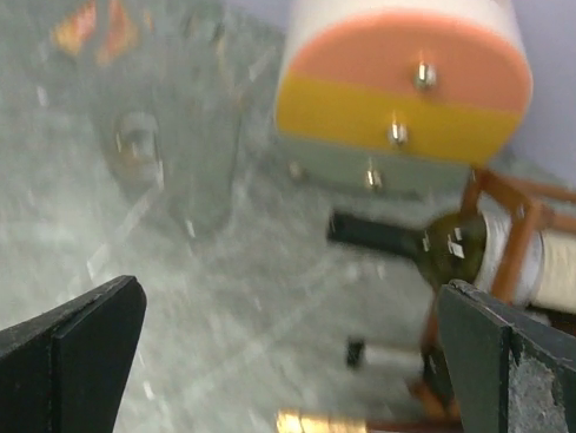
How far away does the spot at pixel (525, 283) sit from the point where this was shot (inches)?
14.9 inches
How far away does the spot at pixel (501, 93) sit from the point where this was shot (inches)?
17.1 inches
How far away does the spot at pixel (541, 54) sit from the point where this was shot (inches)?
21.9 inches
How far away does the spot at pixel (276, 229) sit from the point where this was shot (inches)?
22.3 inches
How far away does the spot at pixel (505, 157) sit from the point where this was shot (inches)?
26.0 inches
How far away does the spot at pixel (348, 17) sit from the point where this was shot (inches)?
15.5 inches
